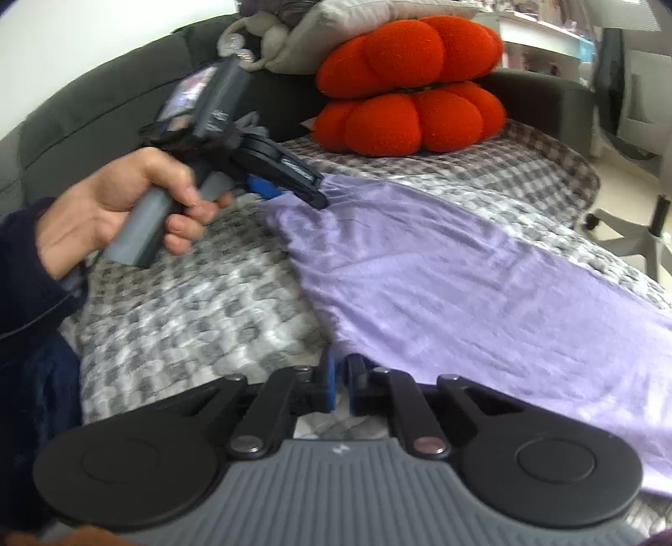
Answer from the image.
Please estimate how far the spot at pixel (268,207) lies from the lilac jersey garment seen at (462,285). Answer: 0.225 metres
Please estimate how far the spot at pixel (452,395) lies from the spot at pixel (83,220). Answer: 0.266 metres
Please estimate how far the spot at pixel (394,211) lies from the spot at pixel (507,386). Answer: 0.189 metres
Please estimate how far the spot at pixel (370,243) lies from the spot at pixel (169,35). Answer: 0.869 metres
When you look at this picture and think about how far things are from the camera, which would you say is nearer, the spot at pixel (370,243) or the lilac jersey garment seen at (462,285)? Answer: The lilac jersey garment seen at (462,285)
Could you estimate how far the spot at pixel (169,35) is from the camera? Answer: 0.571 metres
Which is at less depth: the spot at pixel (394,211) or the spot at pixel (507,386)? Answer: The spot at pixel (507,386)
